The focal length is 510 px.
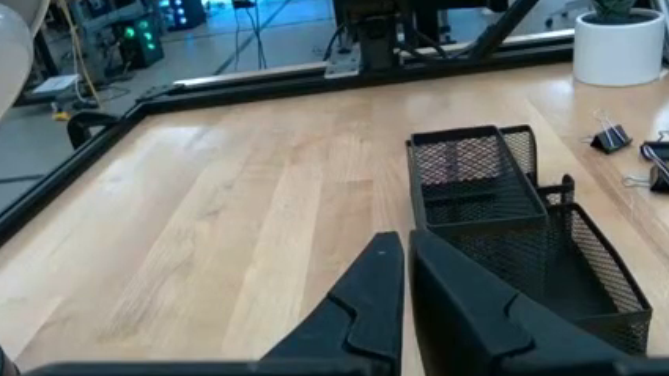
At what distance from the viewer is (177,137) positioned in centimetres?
67.8

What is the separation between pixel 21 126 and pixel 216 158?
12.656ft

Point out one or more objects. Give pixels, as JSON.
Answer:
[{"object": "organizer", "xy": [521, 224]}]

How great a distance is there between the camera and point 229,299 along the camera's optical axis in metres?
0.369

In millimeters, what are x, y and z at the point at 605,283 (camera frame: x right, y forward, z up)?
(165, 307, -58)

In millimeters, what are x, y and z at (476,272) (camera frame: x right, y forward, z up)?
(23, 82, -14)

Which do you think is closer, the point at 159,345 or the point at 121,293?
the point at 159,345

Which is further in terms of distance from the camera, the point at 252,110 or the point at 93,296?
the point at 252,110

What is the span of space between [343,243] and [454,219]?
0.088 m

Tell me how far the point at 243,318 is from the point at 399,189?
18.6cm

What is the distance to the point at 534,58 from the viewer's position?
692 mm

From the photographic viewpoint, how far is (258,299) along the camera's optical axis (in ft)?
1.189

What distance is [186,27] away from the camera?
5.106m

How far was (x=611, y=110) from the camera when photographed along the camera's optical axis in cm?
52.8

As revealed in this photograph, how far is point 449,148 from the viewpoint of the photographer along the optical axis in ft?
1.442

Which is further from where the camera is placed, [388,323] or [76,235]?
[76,235]

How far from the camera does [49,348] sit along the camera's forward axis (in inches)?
14.10

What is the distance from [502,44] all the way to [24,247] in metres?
0.654
